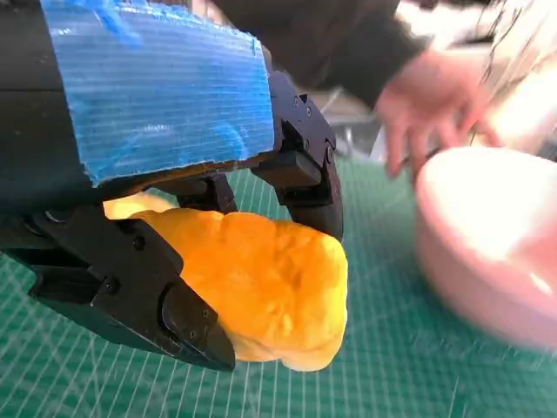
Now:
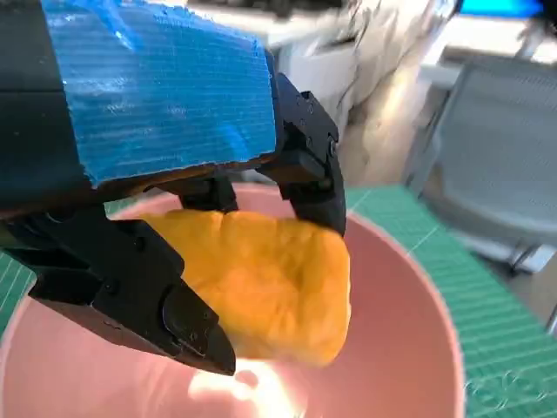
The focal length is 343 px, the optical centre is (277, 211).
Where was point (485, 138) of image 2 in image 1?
out of view
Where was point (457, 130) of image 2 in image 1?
out of view
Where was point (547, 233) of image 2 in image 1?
out of view
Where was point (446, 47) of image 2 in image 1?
out of view
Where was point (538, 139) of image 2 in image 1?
out of view
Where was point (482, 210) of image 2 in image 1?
out of view
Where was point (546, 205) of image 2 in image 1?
out of view
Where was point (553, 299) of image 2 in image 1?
out of view
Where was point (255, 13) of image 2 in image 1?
out of view
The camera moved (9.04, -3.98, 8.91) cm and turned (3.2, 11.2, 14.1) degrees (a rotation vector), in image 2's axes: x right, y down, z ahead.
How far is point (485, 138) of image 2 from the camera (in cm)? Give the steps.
Match in image 1: out of view, so can't triangulate
Estimated depth ≈ 84.5 cm
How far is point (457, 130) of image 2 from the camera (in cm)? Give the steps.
Match in image 1: out of view, so can't triangulate
Estimated depth ≈ 87.0 cm
